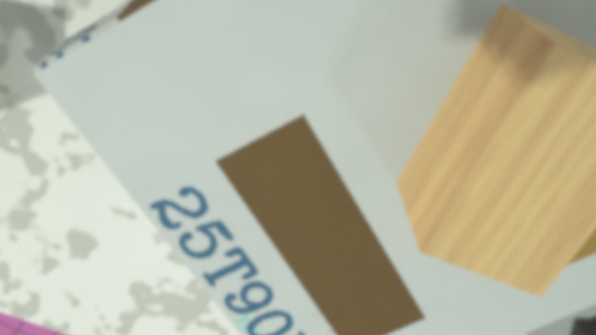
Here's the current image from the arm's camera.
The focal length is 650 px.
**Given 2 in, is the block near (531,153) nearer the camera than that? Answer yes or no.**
no

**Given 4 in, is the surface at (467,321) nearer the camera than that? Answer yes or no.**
no

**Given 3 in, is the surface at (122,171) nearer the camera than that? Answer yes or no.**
no

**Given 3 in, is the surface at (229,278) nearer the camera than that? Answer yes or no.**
no

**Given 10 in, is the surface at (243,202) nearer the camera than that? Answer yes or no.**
yes

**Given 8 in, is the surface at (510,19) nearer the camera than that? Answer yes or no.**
yes

